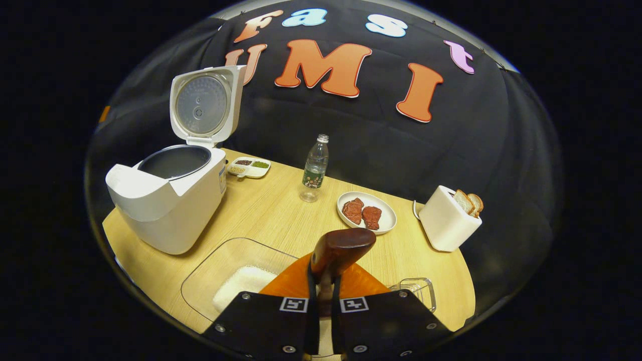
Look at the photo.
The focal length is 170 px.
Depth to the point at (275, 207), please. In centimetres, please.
43.9 cm
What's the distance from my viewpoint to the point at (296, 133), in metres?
0.649 m
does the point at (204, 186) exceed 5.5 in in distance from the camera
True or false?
true
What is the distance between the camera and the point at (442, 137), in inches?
20.3 in
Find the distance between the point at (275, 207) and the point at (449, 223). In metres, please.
0.508 m
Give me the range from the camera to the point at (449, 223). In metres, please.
0.341 m
